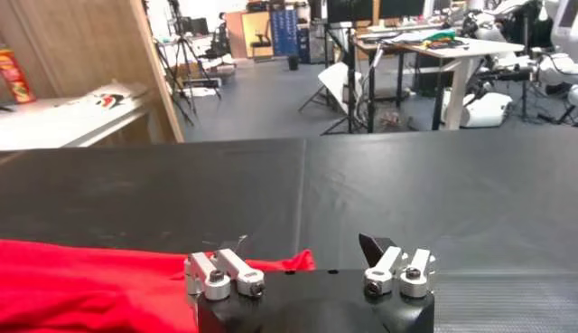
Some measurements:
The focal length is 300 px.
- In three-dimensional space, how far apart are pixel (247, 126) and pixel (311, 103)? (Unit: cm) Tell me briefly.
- About 89.9 cm, straight-line.
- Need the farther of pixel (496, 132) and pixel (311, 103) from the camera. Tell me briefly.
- Pixel (311, 103), it's more distant.
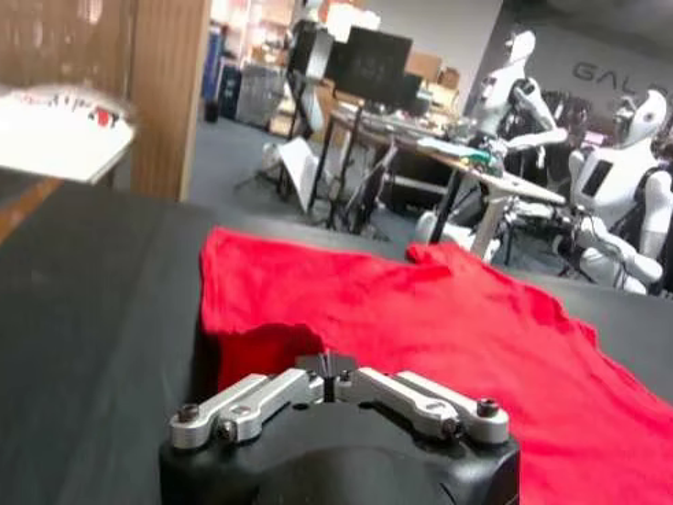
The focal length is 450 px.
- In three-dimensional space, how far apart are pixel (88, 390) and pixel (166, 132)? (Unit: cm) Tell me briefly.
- About 90.7 cm, straight-line.
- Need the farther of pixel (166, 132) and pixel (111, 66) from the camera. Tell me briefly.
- Pixel (111, 66), it's more distant.
